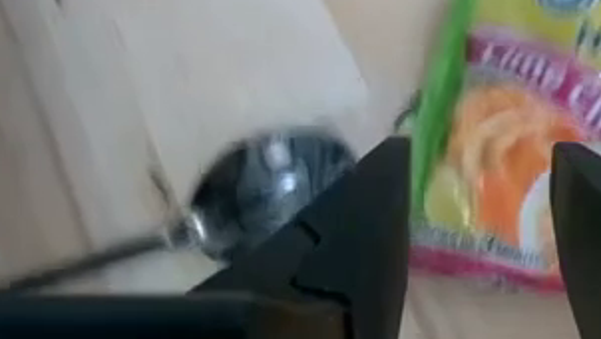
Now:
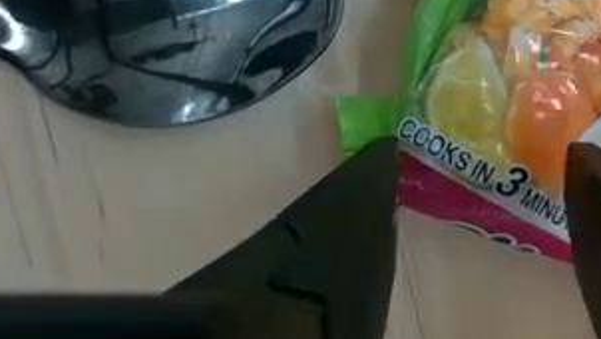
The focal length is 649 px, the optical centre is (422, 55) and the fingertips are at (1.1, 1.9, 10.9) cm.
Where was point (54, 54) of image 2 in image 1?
[215, 235]
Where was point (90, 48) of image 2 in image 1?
[232, 227]
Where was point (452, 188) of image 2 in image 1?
[450, 257]
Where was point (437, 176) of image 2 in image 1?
[439, 252]
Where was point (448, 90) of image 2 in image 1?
[436, 200]
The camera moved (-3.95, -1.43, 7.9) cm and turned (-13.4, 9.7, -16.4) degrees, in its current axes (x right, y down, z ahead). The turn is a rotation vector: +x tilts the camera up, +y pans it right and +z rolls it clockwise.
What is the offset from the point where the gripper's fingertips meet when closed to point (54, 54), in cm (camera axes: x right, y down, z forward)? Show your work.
Same point in image 1: (215, 235)
Lens distortion: small
Corrected for the turn = (215, 235) rotated by (13.4, -9.7, 16.4) degrees = (70, 4)
Parallax in y = 4 − 54 = -50 px
Pixels from centre = 4 − 55 = -51 px
Depth = (focal length × move down − pixels from centre × move ahead) / parallax = (649 × (-1.43) − (-51) × 7.9) / (-50) = (-928.07 − (-402.9)) / (-50) = -525.17 / (-50) = 10.5 cm
Right of the camera = (x − centre x) × depth / focal length = (54 − 422) × 10.5 / 649 = -6.0 cm
Down from the camera = (y − centre y) × depth / focal length = (54 − 55) × 10.5 / 649 = 0.0 cm
From the fingertips = (right, down, depth) − fingertips = (-6.0, 0.0, 10.5) − (1.1, 1.9, 10.9) = (-7.1, -1.9, -0.4) cm
Between the fingers? no
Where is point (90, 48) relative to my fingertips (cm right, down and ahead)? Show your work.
Same point in image 1: (232, 227)
Lens distortion: small
Corrected for the turn = (232, 227) rotated by (13.4, -9.7, 16.4) degrees = (91, 1)
Parallax in y = 1 − 48 = -47 px
Pixels from centre = 1 − 55 = -54 px
Depth = (focal length × move down − pixels from centre × move ahead) / parallax = (649 × (-1.43) − (-54) × 7.9) / (-47) = (-928.07 − (-426.6)) / (-47) = -501.47 / (-47) = 10.7 cm
Right of the camera = (x − centre x) × depth / focal length = (90 − 422) × 10.7 / 649 = -5.5 cm
Down from the camera = (y − centre y) × depth / focal length = (48 − 55) × 10.7 / 649 = -0.1 cm
From the fingertips = (right, down, depth) − fingertips = (-5.5, -0.1, 10.7) − (1.1, 1.9, 10.9) = (-6.6, -2.0, -0.2) cm
Between the fingers? no
